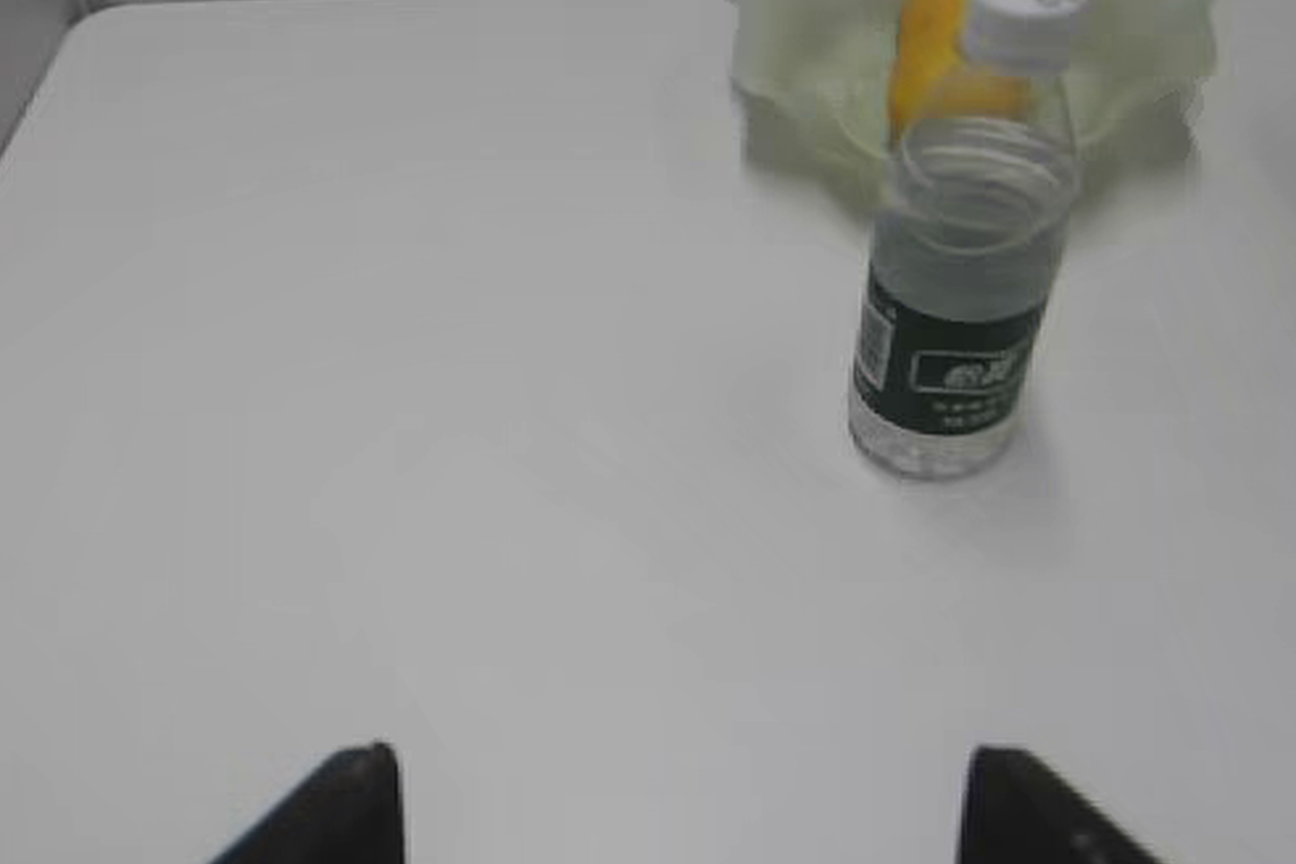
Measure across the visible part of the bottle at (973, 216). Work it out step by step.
Real size ≈ 5.3 cm
Edge pixels: (884, 193), (1062, 240)
Apparent size = √((1062 − 884)² + (240 − 193)²) = 184 px
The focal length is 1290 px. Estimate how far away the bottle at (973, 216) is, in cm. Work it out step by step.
Distance from the camera = focal length × real size ÷ apparent size = 1290 × 5.3 ÷ 184 = 37.2 cm
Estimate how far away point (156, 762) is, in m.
0.39
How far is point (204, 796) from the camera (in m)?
0.38
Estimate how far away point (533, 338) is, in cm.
50.5
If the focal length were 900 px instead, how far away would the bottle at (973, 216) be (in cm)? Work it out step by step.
Distance from the camera = focal length × real size ÷ apparent size = 900 × 5.3 ÷ 184 = 25.9 cm
